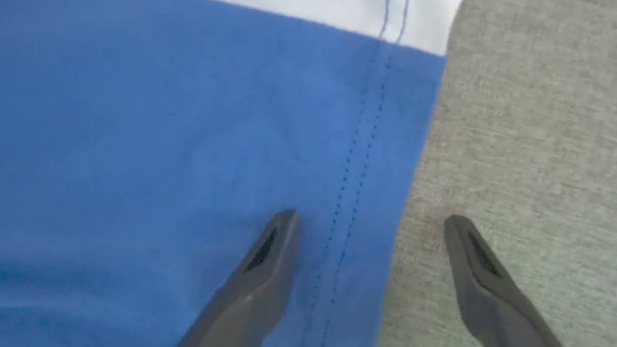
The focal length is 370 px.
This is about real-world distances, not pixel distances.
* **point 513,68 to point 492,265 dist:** 5.2 centimetres.
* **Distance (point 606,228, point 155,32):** 13.8 centimetres.
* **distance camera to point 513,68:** 9.4 centimetres.
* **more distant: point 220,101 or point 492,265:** Point 220,101.
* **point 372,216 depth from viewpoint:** 10.3 centimetres.
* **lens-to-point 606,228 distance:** 8.9 centimetres.
